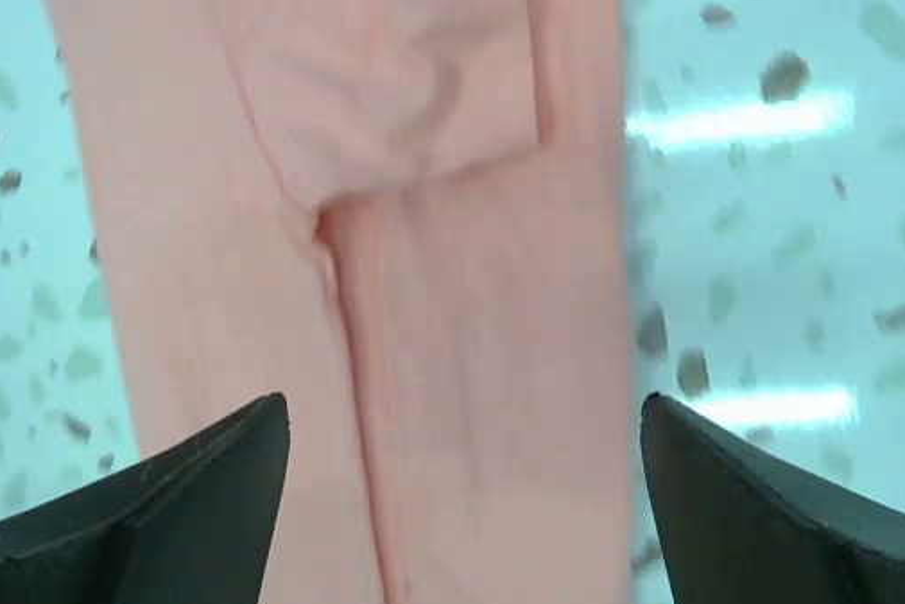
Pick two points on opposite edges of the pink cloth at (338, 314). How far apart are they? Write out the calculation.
Actual span ≈ 22.7 cm
Edges: (114, 321), (625, 307)
Span in pixels = √((625 - 114)² + (321 - 307)²) = 511 px
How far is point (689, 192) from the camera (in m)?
0.262
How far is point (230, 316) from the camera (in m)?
0.309
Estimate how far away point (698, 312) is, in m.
0.271
